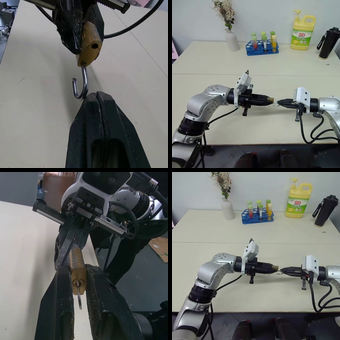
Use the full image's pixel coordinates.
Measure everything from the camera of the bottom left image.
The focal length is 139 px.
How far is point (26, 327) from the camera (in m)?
0.193
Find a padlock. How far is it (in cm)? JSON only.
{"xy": [77, 270], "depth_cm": 8.3}
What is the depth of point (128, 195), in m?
0.246
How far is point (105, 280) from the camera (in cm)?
7.3
